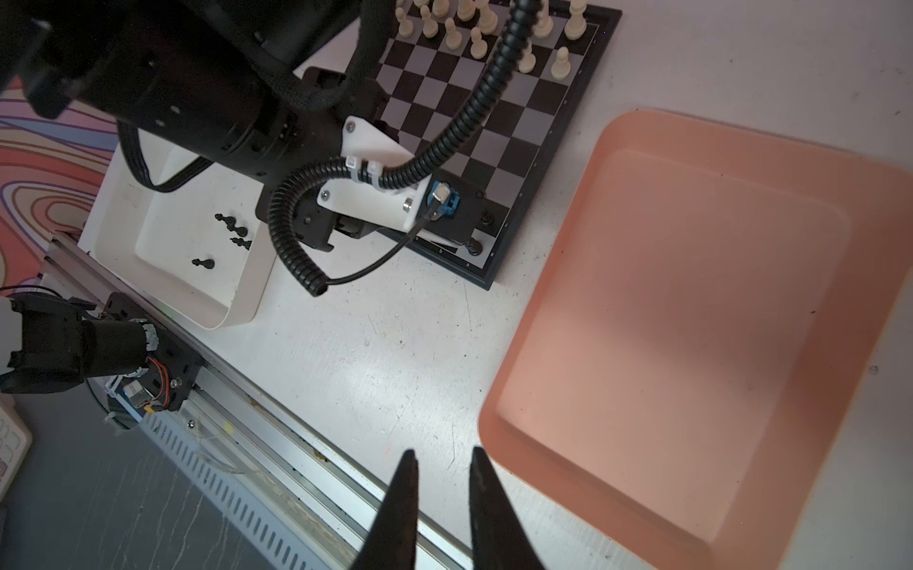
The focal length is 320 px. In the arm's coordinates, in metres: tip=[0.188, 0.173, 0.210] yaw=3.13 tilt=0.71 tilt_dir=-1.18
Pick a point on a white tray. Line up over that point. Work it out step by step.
White tray: at (247, 300)
Going straight down, the gripper lands at: (507, 385)
Offset right in the picture: about -0.285 m
Offset up in the picture: about 0.080 m
Picture right, in the arm's axes = (cos(yaw), sin(yaw)) = (cos(3.13), sin(3.13)) = (-1.000, 0.012)
Picture up, in the arm's axes = (-sin(yaw), cos(yaw)) = (-0.012, -1.000)
Move = offset right * picture right + offset up * picture up = -0.285 * (-1.000, 0.012) + 0.080 * (-0.012, -1.000) = (0.284, -0.083) m
New position = tip + move = (0.188, 0.173) + (0.284, -0.083) = (0.472, 0.090) m
Length of the move = sqrt(0.284^2 + (-0.083)^2) = 0.296 m
Lined up before the move (within 0.02 m)? 0.296 >= 0.02, so no
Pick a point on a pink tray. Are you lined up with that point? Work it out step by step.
Pink tray: at (692, 305)
Going straight down, the gripper lands at: (507, 385)
Offset right in the picture: about 0.142 m
Offset up in the picture: about 0.061 m
Picture right, in the arm's axes = (cos(yaw), sin(yaw)) = (cos(3.13), sin(3.13)) = (-1.000, 0.012)
Picture up, in the arm's axes = (-sin(yaw), cos(yaw)) = (-0.012, -1.000)
Move = offset right * picture right + offset up * picture up = 0.142 * (-1.000, 0.012) + 0.061 * (-0.012, -1.000) = (-0.143, -0.059) m
New position = tip + move = (0.188, 0.173) + (-0.143, -0.059) = (0.045, 0.114) m
Length of the move = sqrt((-0.143)^2 + (-0.059)^2) = 0.155 m
Lined up (within 0.02 m)? 0.155 >= 0.02, so no
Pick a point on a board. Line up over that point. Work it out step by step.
Board: at (514, 128)
Going straight down, the gripper lands at: (507, 385)
Offset right in the picture: about 0.017 m
Offset up in the picture: about 0.212 m
Picture right, in the arm's axes = (cos(yaw), sin(yaw)) = (cos(3.13), sin(3.13)) = (-1.000, 0.012)
Picture up, in the arm's axes = (-sin(yaw), cos(yaw)) = (-0.012, -1.000)
Move = offset right * picture right + offset up * picture up = 0.017 * (-1.000, 0.012) + 0.212 * (-0.012, -1.000) = (-0.020, -0.212) m
New position = tip + move = (0.188, 0.173) + (-0.020, -0.212) = (0.168, -0.039) m
Length of the move = sqrt((-0.020)^2 + (-0.212)^2) = 0.213 m
Lined up before the move (within 0.02 m)? 0.213 >= 0.02, so no
